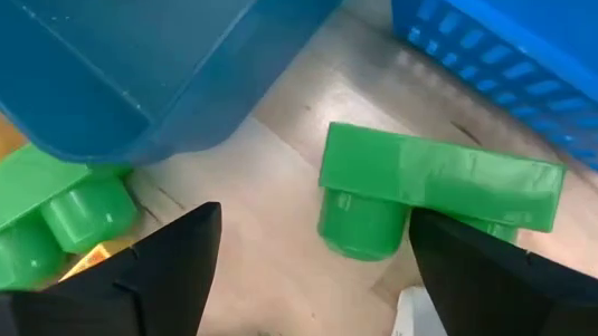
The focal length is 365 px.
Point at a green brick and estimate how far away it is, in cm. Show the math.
Location: (433, 186)
Edges: (320, 185), (550, 229)
Size in pixels = sqrt((550 - 320)^2 + (229 - 185)^2) = 234 px
Actual size ≈ 6.2 cm
Distance from the camera = focal length * actual size / size in pixels = 365 * 6.2 / 234 = 9.7 cm
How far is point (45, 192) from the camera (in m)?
0.114
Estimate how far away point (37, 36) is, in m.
0.139
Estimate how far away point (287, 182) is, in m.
0.136
